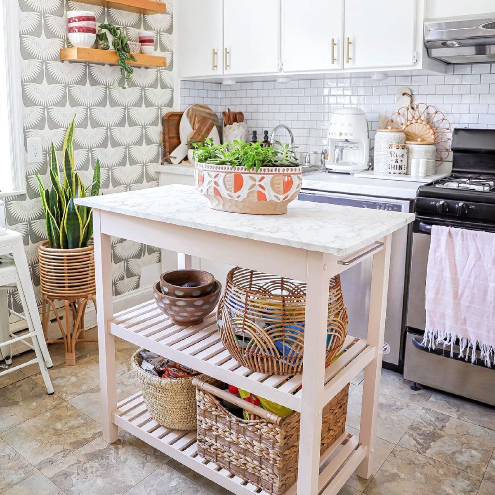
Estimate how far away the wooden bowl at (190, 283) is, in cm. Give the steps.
Edges: (159, 282), (215, 282)
Physical size ≈ 23.1 cm
Size in pixels = 215 - 159 = 56 px
Focal length ≈ 530 px
Distance from the camera = focal length × physical size / size in pixels = 530 × 23.1 / 56 = 218.6 cm
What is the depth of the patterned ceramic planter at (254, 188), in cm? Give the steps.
Edges: (195, 184), (300, 188)
Physical size ≈ 34.2 cm
Size in pixels = √((300 - 195)² + (188 - 184)²) = 105 px
Distance from the camera = focal length × physical size / size in pixels = 530 × 34.2 / 105 = 172.6 cm
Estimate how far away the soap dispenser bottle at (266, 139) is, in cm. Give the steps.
Edges: (264, 130), (268, 147)
Physical size ≈ 11.8 cm
Size in pixels = √((268 - 264)² + (147 - 130)²) = 17 px
Distance from the camera = focal length × physical size / size in pixels = 530 × 11.8 / 17 = 367.9 cm
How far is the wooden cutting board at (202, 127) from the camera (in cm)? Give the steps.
Edges: (198, 104), (198, 141)
Physical size ≈ 27.0 cm
Size in pixels = 141 - 104 = 37 px
Distance from the camera = focal length × physical size / size in pixels = 530 × 27.0 / 37 = 386.8 cm
